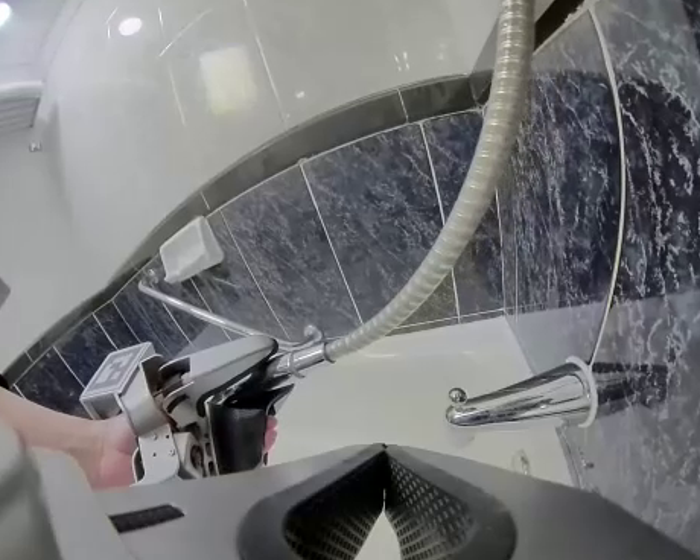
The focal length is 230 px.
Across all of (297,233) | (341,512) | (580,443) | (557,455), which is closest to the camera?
(341,512)

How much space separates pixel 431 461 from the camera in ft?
0.226

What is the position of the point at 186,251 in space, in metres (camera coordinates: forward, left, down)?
(0.569, 0.430, -0.088)

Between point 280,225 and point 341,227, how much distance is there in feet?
0.446

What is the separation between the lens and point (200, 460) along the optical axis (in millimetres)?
133

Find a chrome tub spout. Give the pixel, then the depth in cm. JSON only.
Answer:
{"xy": [522, 397], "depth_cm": 16.7}

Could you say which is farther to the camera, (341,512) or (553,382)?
(553,382)

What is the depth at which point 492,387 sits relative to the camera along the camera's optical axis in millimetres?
328

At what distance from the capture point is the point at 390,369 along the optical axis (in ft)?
1.558

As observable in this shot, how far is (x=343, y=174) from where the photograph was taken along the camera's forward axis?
16.87 inches

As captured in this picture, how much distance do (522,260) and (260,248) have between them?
0.526 m

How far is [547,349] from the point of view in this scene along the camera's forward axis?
0.229m

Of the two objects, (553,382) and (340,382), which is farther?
(340,382)

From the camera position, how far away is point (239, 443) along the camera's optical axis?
0.526 ft

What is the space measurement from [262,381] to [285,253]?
14.92 inches

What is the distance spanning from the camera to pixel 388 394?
16.82 inches

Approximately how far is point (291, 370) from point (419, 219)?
0.356 meters

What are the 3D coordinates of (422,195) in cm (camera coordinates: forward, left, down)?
(40.6, -12.7, -15.8)
